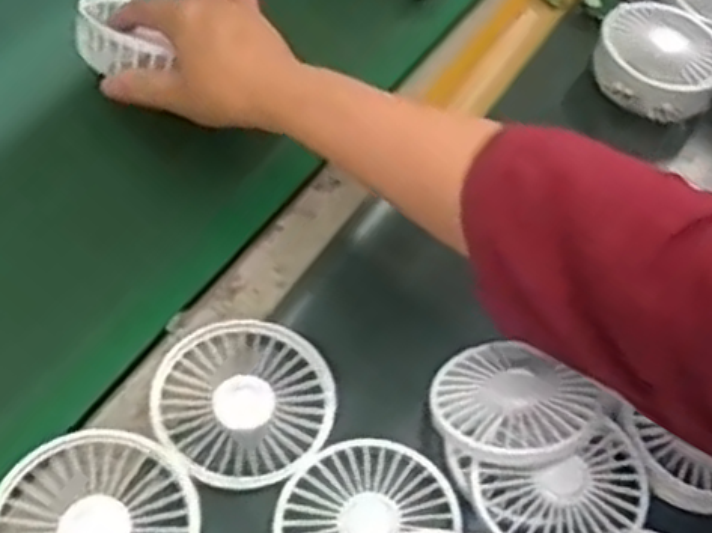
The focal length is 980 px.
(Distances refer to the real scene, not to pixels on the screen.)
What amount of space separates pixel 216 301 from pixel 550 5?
13.86 inches

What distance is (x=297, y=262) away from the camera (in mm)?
561

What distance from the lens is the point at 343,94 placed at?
0.520m

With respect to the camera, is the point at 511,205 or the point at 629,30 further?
the point at 629,30

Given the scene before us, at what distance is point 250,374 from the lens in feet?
1.704

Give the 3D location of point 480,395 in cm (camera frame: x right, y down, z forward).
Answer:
(6.5, 6.6, 50.0)

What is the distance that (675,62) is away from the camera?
635mm

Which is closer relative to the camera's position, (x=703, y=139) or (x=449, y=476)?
(x=449, y=476)

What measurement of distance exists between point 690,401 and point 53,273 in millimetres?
494

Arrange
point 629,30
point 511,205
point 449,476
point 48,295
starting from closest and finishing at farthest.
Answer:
point 511,205 < point 449,476 < point 629,30 < point 48,295

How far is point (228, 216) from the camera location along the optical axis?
0.726 meters

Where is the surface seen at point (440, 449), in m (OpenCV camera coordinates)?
(0.044, 0.094, 0.505)

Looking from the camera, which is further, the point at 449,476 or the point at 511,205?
the point at 449,476

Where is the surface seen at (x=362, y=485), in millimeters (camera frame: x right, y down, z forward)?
(4, 108, 493)

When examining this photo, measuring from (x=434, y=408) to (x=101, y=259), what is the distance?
0.330 meters

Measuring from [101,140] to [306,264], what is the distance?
227mm

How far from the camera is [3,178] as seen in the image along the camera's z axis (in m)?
0.710

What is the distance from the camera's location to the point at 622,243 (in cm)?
39.5

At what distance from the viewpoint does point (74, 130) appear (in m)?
0.703

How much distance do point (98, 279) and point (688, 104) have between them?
1.436 feet

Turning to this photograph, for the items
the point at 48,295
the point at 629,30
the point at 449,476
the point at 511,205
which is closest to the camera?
the point at 511,205

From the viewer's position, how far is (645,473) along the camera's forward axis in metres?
0.490

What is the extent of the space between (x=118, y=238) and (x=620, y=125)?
0.369 m
